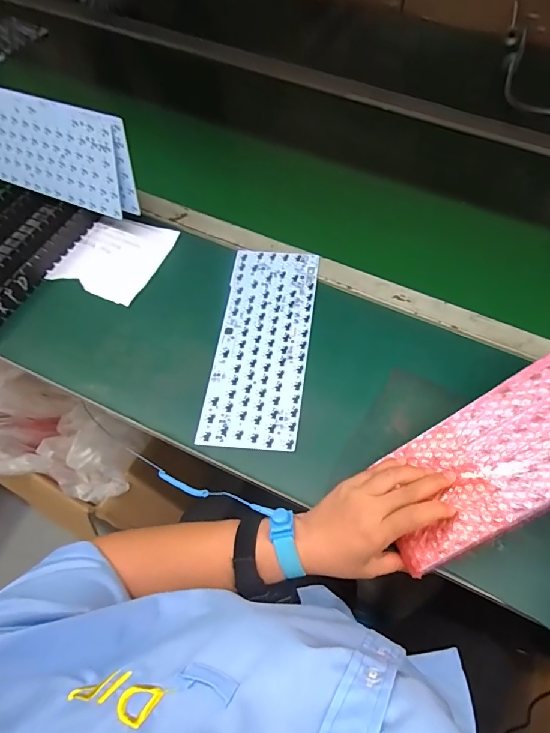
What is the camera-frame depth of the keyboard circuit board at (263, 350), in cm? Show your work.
Edge pixels: (272, 252), (247, 450)
True size parallel to the image plane ≈ 26.6 cm
Size in pixels = √((272 - 247)² + (450 - 252)²) = 200 px
Focal length ≈ 420 px
Depth = focal length × true size / size in pixels = 420 × 26.6 / 200 = 55.9 cm
